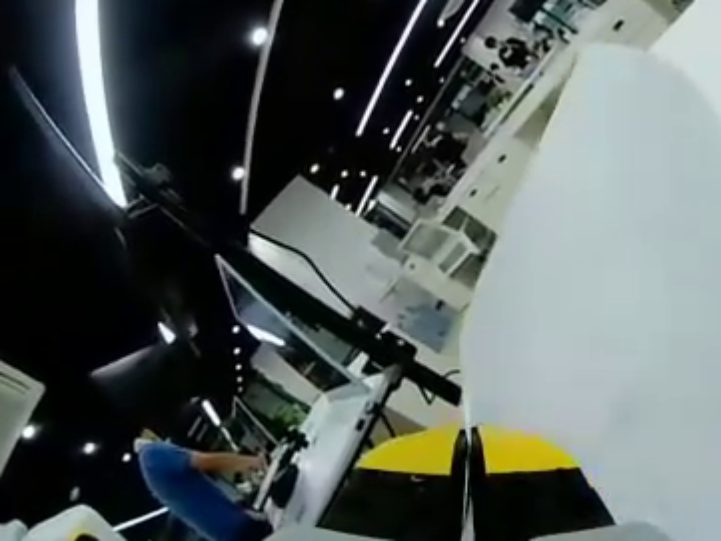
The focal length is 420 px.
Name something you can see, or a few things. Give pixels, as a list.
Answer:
- page (624, 280)

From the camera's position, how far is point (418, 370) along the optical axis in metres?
0.663

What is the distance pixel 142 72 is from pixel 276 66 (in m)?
1.508

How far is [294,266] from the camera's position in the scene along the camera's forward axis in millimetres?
4715

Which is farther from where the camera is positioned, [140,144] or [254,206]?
[254,206]

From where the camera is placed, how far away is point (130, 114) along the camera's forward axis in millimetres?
2595

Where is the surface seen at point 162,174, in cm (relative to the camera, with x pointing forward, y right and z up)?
(69.3, -36.6, 16.2)

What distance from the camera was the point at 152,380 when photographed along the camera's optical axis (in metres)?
1.487

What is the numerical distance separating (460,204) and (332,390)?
2475 mm

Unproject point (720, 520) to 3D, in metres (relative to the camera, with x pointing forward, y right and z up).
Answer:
(0.099, 0.133, -0.106)

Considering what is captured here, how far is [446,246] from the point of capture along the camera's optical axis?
3.286 metres

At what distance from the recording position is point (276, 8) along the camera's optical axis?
8.490 feet

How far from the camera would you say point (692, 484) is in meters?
0.120

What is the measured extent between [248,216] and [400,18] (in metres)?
2.995

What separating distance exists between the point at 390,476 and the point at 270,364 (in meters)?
6.118

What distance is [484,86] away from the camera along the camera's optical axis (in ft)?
16.060

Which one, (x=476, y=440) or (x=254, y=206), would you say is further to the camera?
(x=254, y=206)

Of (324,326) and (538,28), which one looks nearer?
(324,326)
